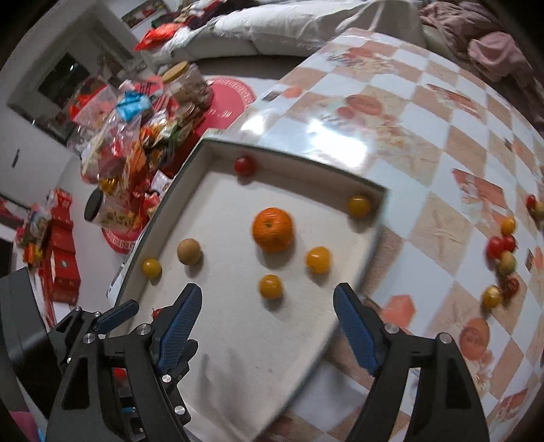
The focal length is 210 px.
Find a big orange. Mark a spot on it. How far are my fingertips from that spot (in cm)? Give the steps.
Where the fingertips would meet: pixel (268, 289), depth ~ 12.9 cm
Big orange: pixel (273, 230), depth ~ 16.4 cm
Forward = object depth - fingertip depth = 16.4 - 12.9 = 3.5 cm
Right of the fingertips ~ 0.4 cm
Down from the fingertips ~ -3.8 cm
Straight-line distance = sqrt(forward**2 + right**2 + down**2) = sqrt(3.5**2 + 0.4**2 + (-3.8)**2) = 5.2 cm
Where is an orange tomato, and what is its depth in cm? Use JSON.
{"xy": [271, 286], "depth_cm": 16.0}
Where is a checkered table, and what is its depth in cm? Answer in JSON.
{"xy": [425, 136], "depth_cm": 17.4}
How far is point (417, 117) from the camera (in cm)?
18.3
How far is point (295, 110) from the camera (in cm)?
23.9
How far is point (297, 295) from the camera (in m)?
0.17
